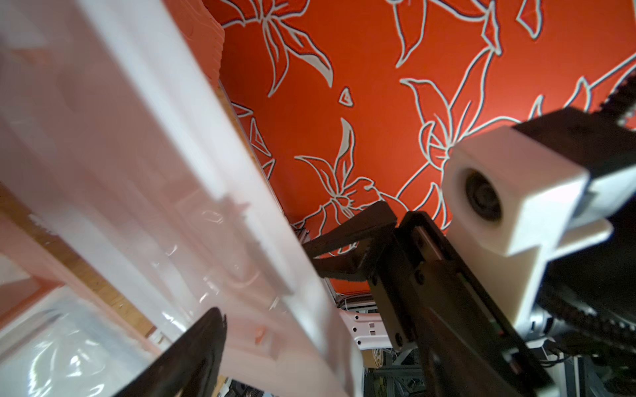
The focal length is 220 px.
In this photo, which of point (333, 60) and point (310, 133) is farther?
point (310, 133)

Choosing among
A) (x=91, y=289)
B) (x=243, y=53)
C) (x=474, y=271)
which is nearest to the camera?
(x=474, y=271)

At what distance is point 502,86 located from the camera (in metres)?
0.447

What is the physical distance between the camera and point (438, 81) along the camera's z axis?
1.543 ft

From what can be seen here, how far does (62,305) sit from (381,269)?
0.214m

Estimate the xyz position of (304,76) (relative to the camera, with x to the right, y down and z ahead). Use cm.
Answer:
(-4.1, -25.8, 53.2)

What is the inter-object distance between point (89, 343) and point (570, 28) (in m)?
0.739

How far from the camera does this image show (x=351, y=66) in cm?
50.0

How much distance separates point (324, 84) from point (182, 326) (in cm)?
50.0

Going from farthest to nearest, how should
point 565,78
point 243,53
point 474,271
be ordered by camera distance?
point 243,53 > point 565,78 > point 474,271

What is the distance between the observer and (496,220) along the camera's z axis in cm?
8.7

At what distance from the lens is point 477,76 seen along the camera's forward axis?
450 millimetres

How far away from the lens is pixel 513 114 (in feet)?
1.513

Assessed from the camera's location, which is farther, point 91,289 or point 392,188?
point 392,188

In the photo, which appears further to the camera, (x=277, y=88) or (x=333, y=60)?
(x=277, y=88)

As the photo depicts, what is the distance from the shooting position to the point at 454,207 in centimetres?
10.4

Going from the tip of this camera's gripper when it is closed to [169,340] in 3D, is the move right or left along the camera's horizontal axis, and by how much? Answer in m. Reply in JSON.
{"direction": "left", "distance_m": 0.130}

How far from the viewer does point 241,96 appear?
0.587m

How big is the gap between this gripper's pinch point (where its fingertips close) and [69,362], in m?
0.166

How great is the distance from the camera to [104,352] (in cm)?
15.0

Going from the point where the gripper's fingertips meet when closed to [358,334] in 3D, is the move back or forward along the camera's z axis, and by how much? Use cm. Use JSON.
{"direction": "forward", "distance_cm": 29.9}

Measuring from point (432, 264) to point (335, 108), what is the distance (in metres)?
0.469

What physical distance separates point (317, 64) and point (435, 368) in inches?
21.71

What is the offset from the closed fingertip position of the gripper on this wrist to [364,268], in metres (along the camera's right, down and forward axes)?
(0.035, 0.008, 0.087)

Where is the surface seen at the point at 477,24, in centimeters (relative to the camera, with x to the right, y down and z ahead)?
(29.4, -29.8, 42.0)

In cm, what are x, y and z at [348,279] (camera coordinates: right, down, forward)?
(2.3, 6.8, 18.7)

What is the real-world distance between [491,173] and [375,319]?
39.2 centimetres
